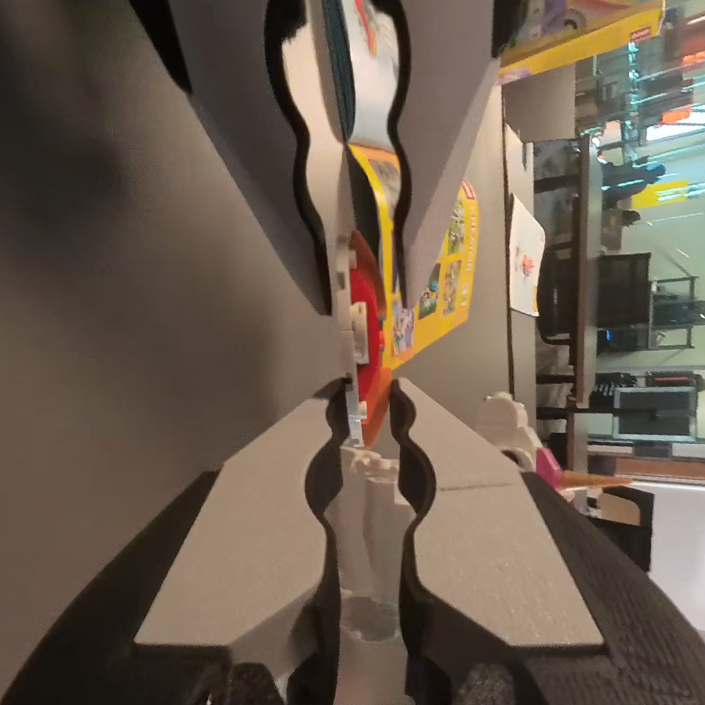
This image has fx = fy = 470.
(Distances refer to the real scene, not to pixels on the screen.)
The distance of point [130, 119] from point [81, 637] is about 14.3 centimeters.
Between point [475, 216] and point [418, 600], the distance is 36.6 centimeters.
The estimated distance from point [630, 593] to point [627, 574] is 0.4 centimeters.
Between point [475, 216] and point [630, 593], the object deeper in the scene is point [475, 216].
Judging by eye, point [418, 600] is 6.5 centimeters from the camera.
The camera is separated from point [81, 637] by 6.1 centimeters.
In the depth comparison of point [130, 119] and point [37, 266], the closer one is point [37, 266].
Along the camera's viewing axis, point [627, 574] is 6.7 centimeters out.
